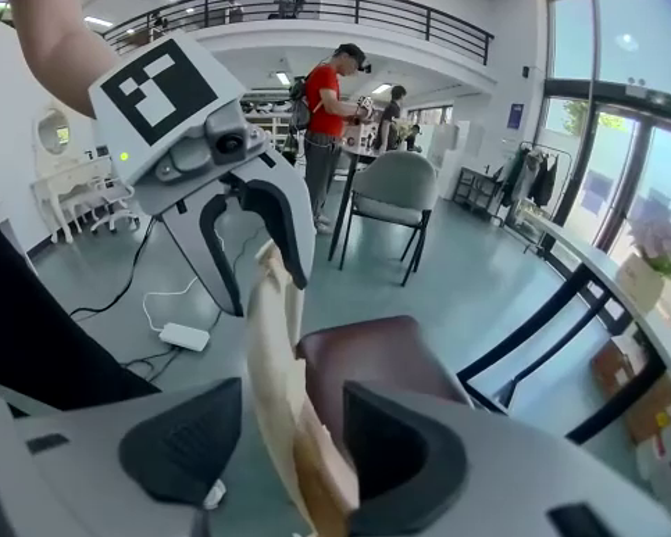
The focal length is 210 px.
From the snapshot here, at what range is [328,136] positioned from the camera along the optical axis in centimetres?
133.5

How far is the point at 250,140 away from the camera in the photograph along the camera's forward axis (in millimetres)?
121

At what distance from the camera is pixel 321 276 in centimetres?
134.3

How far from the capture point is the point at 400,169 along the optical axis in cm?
97.1

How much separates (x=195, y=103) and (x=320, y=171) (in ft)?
4.821

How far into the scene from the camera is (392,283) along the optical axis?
4.750 ft

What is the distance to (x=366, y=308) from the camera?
1.202 meters

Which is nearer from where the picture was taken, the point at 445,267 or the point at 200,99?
the point at 200,99

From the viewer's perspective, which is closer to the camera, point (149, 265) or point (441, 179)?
point (149, 265)

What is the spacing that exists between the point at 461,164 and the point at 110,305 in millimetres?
5503

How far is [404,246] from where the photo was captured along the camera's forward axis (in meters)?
1.962

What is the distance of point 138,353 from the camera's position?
62.2 centimetres

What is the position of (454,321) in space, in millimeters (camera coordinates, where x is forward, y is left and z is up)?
(1278, -774, -324)

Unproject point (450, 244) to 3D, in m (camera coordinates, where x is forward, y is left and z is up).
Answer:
(2.264, -1.282, 0.266)

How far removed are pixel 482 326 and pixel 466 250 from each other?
3.970 feet

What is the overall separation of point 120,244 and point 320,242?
172.5 centimetres

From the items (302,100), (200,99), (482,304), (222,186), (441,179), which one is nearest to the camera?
(200,99)
